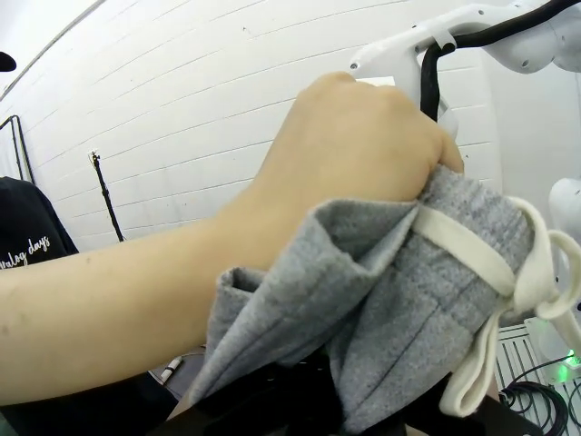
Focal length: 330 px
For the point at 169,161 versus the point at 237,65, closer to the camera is the point at 237,65.
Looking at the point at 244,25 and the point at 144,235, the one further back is the point at 144,235.
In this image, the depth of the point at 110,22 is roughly one hundred sixty-four centimetres.
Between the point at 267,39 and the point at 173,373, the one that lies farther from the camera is the point at 173,373.
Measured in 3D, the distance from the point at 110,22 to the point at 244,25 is ninety-seven centimetres.
